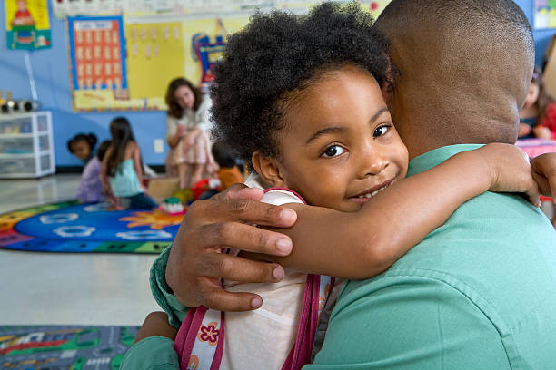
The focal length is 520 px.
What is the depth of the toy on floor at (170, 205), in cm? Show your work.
Endpoints: (159, 206), (184, 206)
Actual span ≈ 21.4 cm
Apparent span = 184 - 159 = 25 px
Distance from the camera = focal length × actual span / apparent span = 520 × 21.4 / 25 = 445.1 cm
